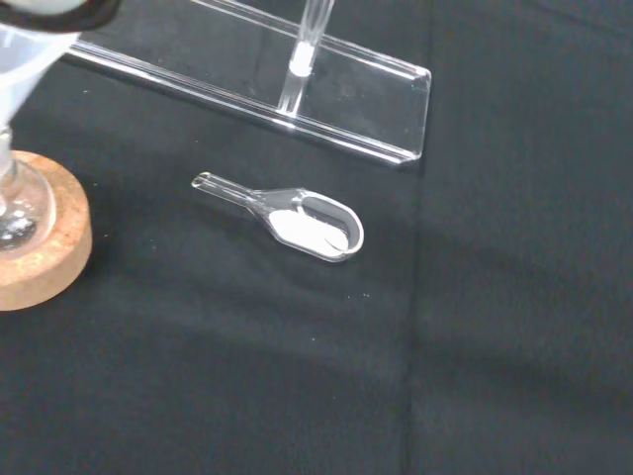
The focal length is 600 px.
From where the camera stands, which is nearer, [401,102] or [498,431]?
[498,431]

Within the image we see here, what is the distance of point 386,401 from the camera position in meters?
0.327

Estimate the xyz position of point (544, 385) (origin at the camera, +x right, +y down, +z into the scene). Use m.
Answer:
(0.133, 0.087, 0.359)

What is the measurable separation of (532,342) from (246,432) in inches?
7.28

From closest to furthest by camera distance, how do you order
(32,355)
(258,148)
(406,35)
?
(32,355) → (258,148) → (406,35)

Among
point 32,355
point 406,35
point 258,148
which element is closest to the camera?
point 32,355

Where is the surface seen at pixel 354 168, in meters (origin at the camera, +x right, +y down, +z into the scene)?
(0.024, -0.047, 0.408)

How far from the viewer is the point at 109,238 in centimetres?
33.3

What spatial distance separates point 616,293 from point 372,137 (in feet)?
0.648

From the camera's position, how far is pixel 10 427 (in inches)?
10.72

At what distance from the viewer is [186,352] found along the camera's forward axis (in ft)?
1.021

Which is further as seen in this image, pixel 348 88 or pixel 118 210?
pixel 348 88

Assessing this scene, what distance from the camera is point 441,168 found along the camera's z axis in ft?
1.410

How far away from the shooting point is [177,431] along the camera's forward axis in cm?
29.1

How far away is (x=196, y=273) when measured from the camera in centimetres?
33.6

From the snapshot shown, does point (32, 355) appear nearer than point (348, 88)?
Yes

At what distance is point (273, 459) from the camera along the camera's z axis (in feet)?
0.970

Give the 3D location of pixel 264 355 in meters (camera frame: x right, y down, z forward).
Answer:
(-0.029, 0.063, 0.322)

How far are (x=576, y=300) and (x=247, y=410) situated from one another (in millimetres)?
231

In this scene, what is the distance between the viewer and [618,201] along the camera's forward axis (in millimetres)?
463

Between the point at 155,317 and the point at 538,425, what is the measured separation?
0.221m

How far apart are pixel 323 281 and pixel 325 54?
19.5cm

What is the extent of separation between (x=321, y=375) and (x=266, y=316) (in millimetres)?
44
